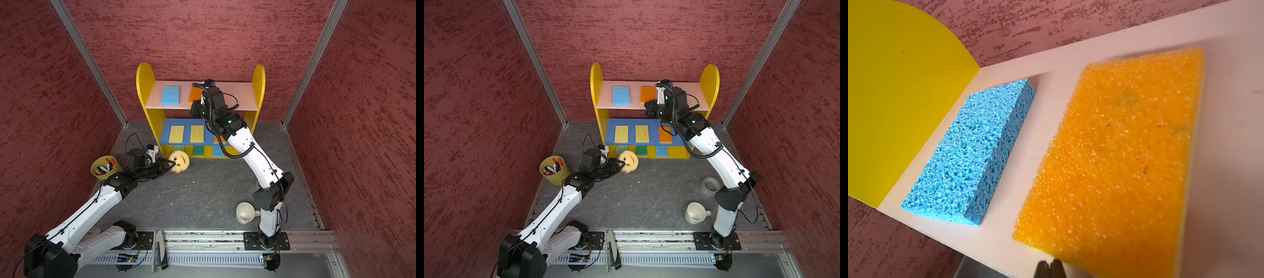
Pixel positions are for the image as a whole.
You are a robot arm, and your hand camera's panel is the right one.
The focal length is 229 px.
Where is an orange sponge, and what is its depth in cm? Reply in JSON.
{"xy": [1112, 172], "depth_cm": 10.1}
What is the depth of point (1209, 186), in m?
0.10
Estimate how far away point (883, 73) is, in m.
0.23
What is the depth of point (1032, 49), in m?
0.44
